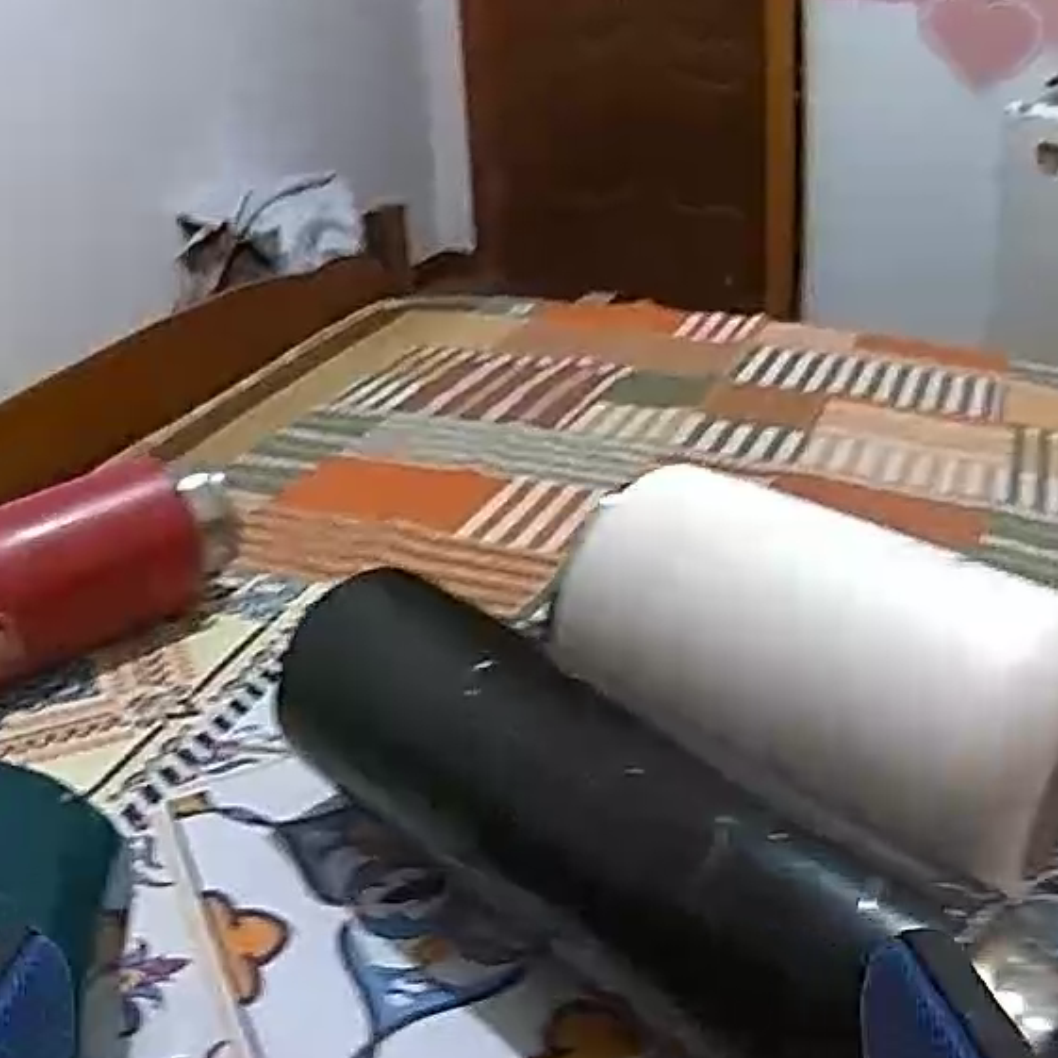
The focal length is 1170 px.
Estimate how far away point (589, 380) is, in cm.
121.0
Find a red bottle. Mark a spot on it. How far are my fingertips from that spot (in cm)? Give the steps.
Where the fingertips would meet: pixel (469, 969), depth ≈ 12.9 cm
Red bottle: pixel (48, 576), depth ≈ 39.4 cm
Ahead = object depth - fingertip depth = 39.4 - 12.9 = 26.5 cm
Right of the fingertips ≈ -14.6 cm
Down from the fingertips ≈ -6.2 cm
Straight-line distance = √(ahead² + right² + down²) = √(26.5² + (-14.6)² + (-6.2)²) = 30.9 cm
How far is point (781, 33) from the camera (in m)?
1.872
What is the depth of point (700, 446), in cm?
104.4
